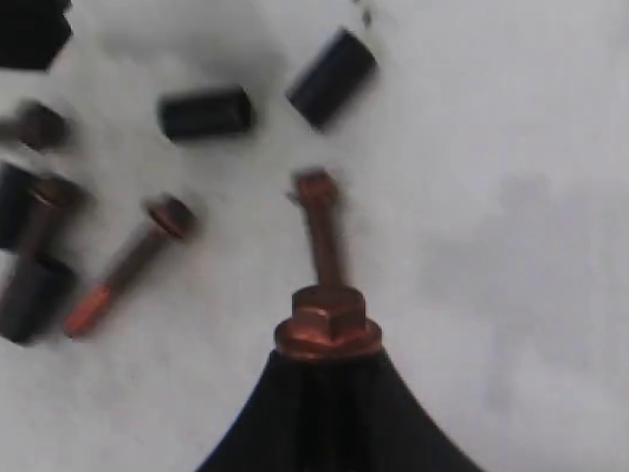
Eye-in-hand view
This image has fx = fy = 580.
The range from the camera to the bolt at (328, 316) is 10.2 cm.
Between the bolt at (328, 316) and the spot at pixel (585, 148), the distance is 17.1 cm.
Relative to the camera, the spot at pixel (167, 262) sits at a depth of 28.5 cm.
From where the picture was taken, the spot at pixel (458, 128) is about 24.6 cm away.
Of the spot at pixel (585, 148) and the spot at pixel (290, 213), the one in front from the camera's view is the spot at pixel (585, 148).
